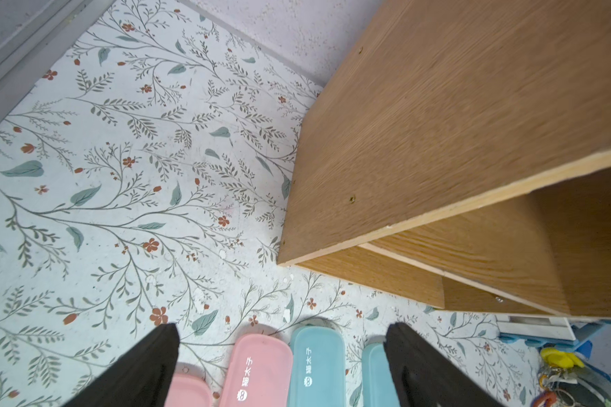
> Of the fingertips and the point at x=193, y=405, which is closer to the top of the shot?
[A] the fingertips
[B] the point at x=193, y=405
[A] the fingertips
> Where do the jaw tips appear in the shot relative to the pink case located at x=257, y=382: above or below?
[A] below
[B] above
[B] above
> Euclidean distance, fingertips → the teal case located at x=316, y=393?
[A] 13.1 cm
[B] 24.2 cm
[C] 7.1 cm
[B] 24.2 cm
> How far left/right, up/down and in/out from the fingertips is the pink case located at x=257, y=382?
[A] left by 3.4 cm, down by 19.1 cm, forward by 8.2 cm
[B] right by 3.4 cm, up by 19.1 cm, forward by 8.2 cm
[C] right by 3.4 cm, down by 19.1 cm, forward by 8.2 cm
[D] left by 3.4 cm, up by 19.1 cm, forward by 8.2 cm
[A] left by 3.4 cm, down by 19.1 cm, forward by 8.2 cm
